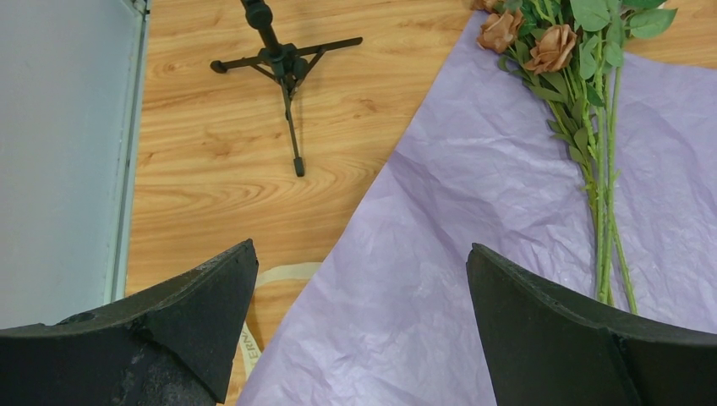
**Question:** Tell me whether the leafy peach rose branch located at (561, 38) is left or right of the end effector.
**Answer:** right

**Question:** Estimate the left/right move needed to align the gripper with the lilac paper sheet located at (374, 344). Use cm. Roughly is fine.
**Answer:** 1 to the right

**Question:** How far off is the cream ribbon located at (299, 272) from the hand's fingertips? Use cm. Roughly is fine. Just the number.
**Answer:** 25

**Question:** how far till the fingertips are even with the leafy peach rose branch located at (561, 38)
Use cm. Roughly is fine. Just the number.
**Answer:** 28

**Question:** how far do the fingers have to go forward to get to the lilac paper sheet located at (374, 344)
Use cm. Roughly is fine. Just the number.
**Answer:** 2

